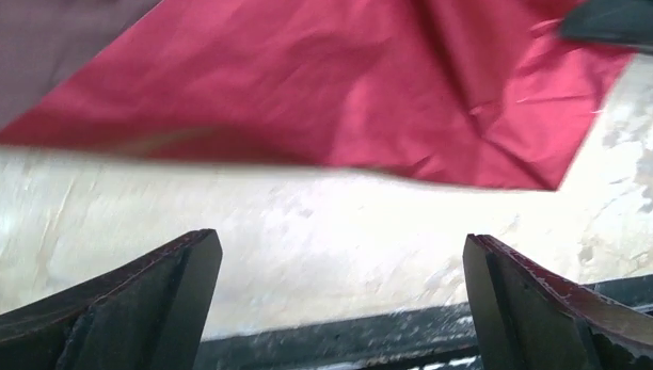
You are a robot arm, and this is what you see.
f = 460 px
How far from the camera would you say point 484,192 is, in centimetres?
26.6

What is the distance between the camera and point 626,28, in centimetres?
22.6

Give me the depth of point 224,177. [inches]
8.6

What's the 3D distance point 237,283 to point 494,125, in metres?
0.156

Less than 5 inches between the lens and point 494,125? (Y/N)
N

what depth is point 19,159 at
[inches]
7.5

